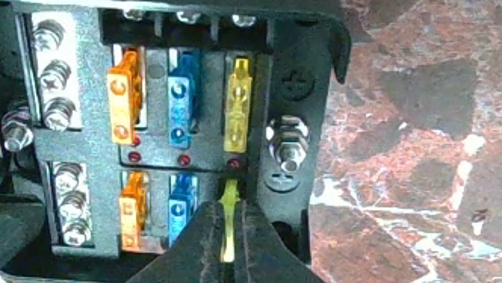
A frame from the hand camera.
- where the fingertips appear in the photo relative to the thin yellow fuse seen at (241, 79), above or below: Below.
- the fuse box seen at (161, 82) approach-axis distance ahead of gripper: 1.5 cm.
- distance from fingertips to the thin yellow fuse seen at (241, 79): 3.6 cm.
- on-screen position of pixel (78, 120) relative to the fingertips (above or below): Above.
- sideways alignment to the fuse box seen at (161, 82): 1.1 cm to the left.
